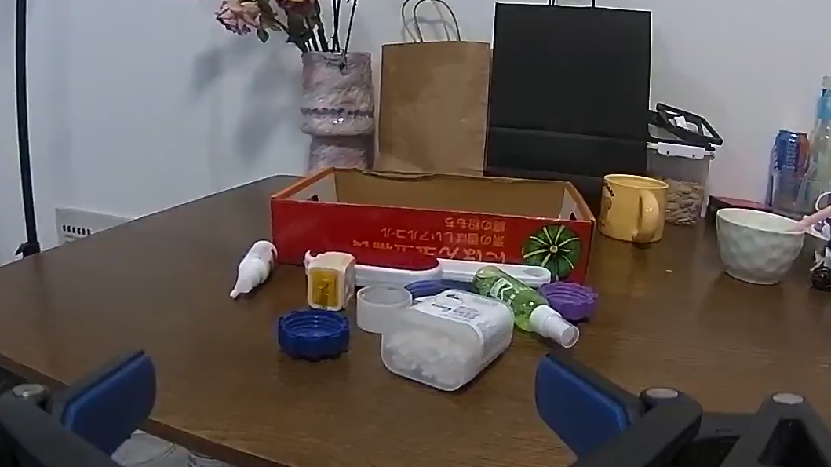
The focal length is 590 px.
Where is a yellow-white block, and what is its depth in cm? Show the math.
Position in the image: (329, 280)
Endpoints: (306, 279), (355, 282)
Span in pixels = √((355 − 306)² + (282 − 279)²) = 49 px
Actual span ≈ 4.2 cm
Distance from the camera = focal length × actual span ÷ span in pixels = 590 × 4.2 ÷ 49 = 50.6 cm
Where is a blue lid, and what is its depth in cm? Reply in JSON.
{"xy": [313, 335], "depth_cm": 40.8}
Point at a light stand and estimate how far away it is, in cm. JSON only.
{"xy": [22, 8], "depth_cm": 97.5}
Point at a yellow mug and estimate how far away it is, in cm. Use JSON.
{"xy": [633, 208], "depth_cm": 70.1}
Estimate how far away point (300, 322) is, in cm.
42.5
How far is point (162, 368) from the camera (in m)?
0.391
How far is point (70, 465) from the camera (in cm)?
6.5
